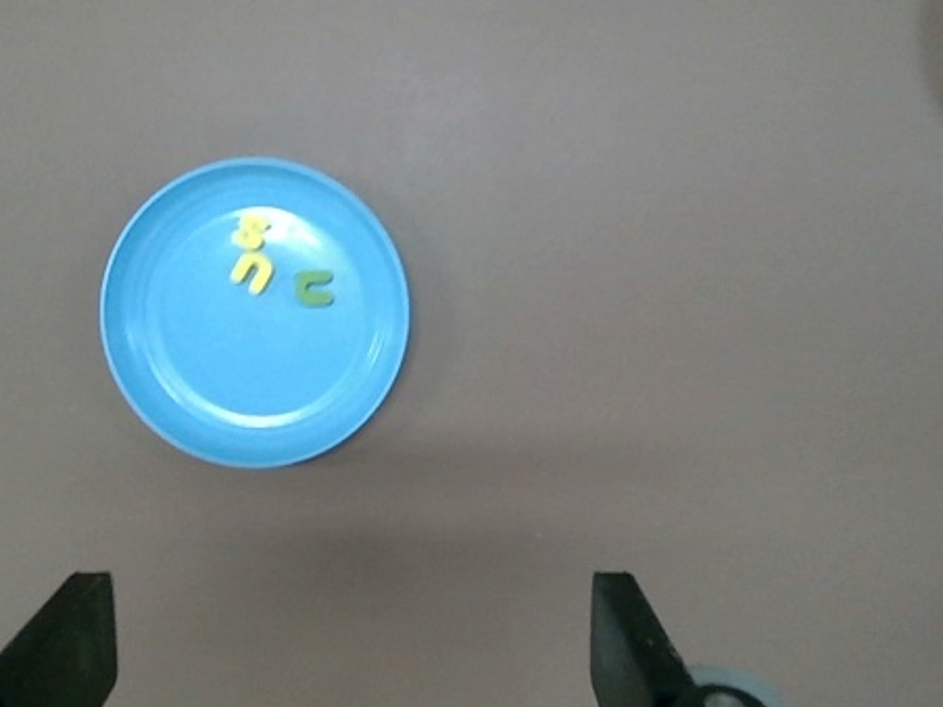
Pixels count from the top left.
(1) Any idea how wide the blue plate is? [cm]
Solution: around 19.9cm
